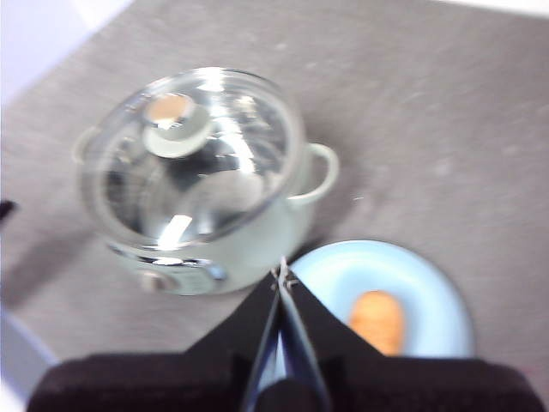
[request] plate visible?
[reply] yes
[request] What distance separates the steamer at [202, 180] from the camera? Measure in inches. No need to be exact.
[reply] 21 in
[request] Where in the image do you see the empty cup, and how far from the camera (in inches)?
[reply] I can't find the empty cup in this picture.
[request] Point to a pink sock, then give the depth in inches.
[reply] I don't see a pink sock.
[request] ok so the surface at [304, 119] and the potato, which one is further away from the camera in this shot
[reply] the surface at [304, 119]
